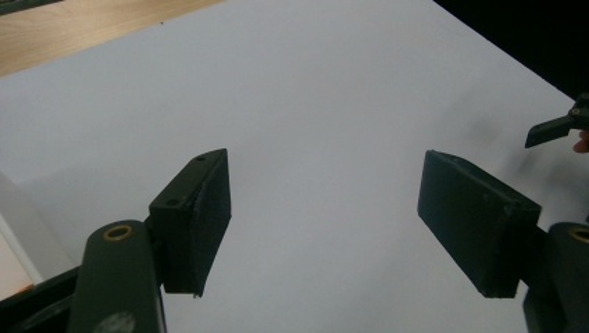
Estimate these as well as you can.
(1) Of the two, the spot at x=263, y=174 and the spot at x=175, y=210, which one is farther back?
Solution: It would be the spot at x=263, y=174.
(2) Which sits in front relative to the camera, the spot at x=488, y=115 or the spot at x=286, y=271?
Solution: It's the spot at x=286, y=271.
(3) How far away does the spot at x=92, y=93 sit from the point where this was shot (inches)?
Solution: Approximately 10.5in.
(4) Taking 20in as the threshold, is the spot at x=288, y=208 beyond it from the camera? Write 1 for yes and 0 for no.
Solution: 0
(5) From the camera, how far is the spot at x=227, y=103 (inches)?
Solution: I'd estimate 11.5in.
